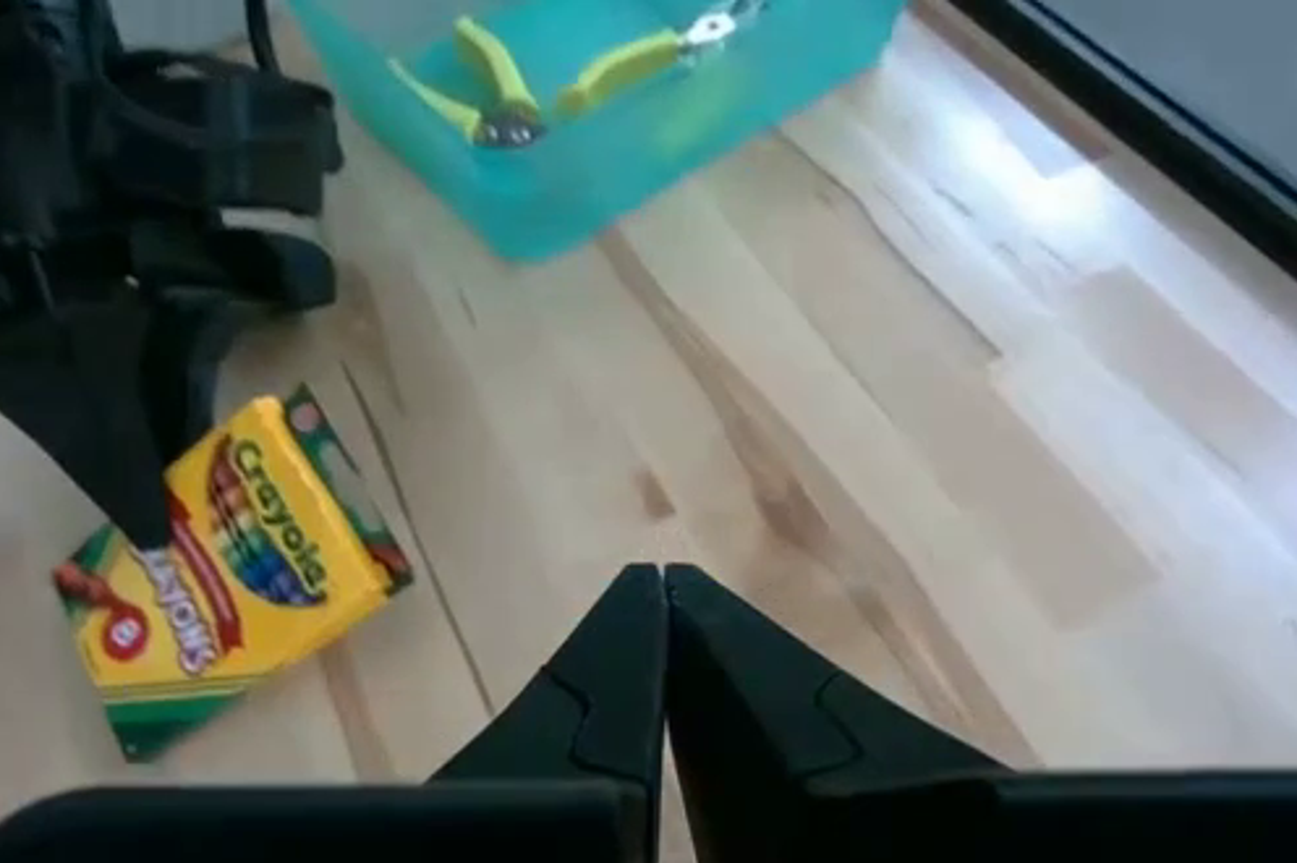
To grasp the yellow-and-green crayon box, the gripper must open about six centimetres.
